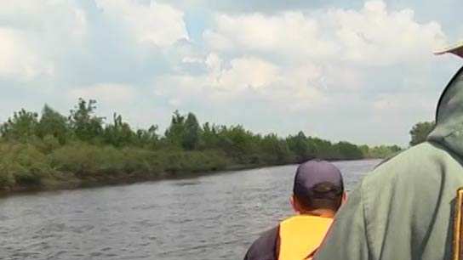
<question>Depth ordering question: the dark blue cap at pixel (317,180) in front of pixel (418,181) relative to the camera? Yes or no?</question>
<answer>no</answer>
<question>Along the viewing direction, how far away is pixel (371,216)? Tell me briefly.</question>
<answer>In this image, the depth of pixel (371,216) is roughly 223 centimeters.</answer>
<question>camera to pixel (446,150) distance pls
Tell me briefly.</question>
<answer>Pixel (446,150) is at a depth of 222 centimeters.</answer>
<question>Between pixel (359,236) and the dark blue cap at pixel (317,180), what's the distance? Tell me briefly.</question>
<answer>The Euclidean distance from pixel (359,236) to the dark blue cap at pixel (317,180) measures 168 centimeters.</answer>
